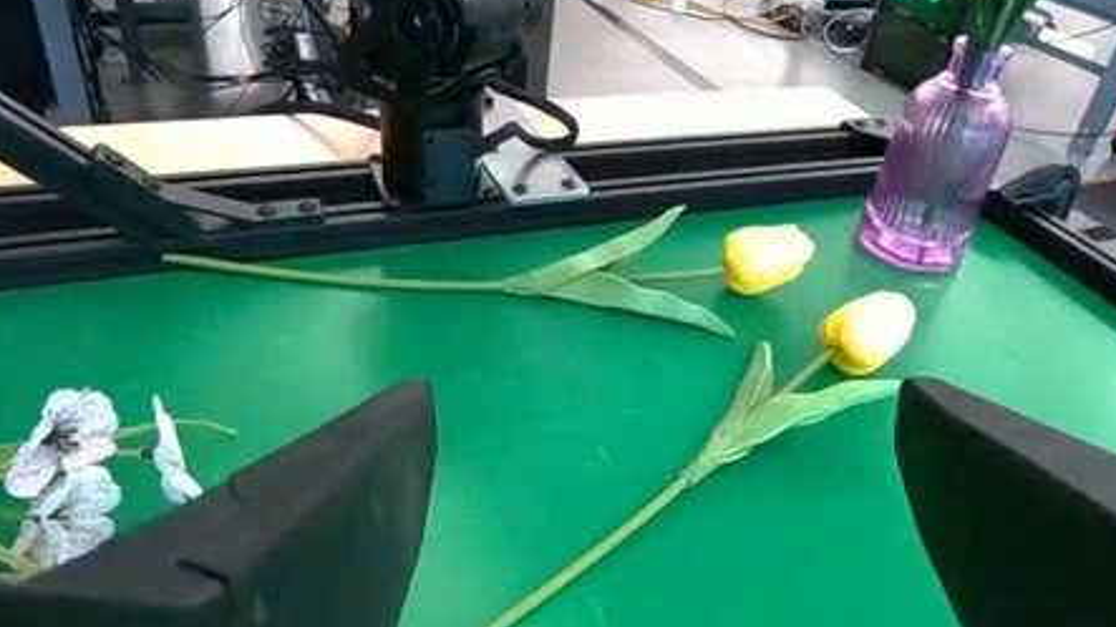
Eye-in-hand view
What does the small purple vase measure across? -> To fit around the small purple vase, the fingers should spread 5.8 cm.
Compare the thin stem seen at (673, 492) with the small purple vase: which one is closer to the camera? -> Looking at the thin stem seen at (673, 492) and the small purple vase, what sits nearer the lens is the thin stem.
Along its longest axis, how long is the small purple vase? -> The span of the small purple vase along its longest direction is 12.9 cm.
